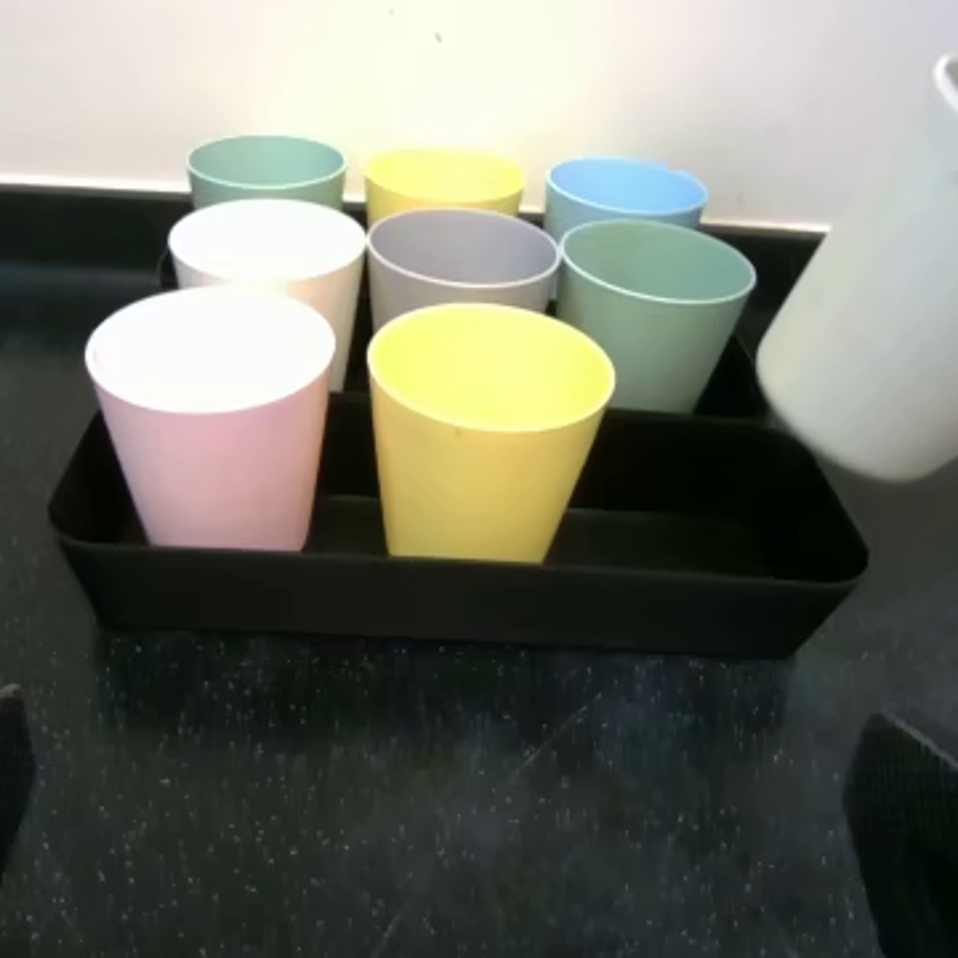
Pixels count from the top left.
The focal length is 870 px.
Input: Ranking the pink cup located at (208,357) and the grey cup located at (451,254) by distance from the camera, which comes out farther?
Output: the grey cup
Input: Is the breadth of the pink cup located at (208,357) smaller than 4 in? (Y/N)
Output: Y
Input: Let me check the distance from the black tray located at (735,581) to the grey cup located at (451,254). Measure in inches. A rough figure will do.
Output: 7 in
